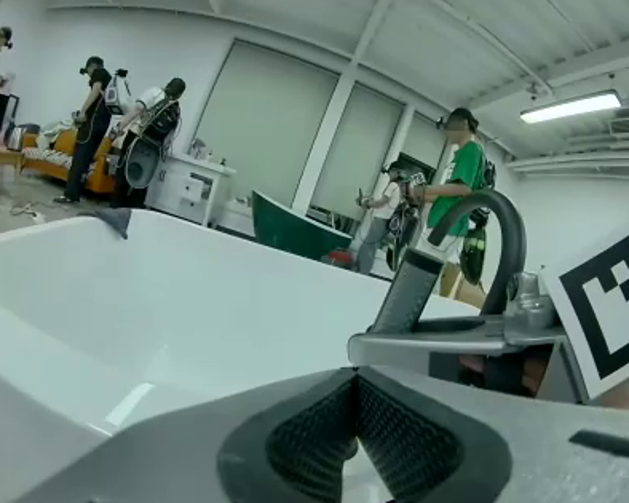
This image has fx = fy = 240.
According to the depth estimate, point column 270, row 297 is 0.80 m from the camera.
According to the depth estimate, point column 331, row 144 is 3.16 m from the camera.
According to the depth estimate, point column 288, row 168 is 3.20 m from the camera.
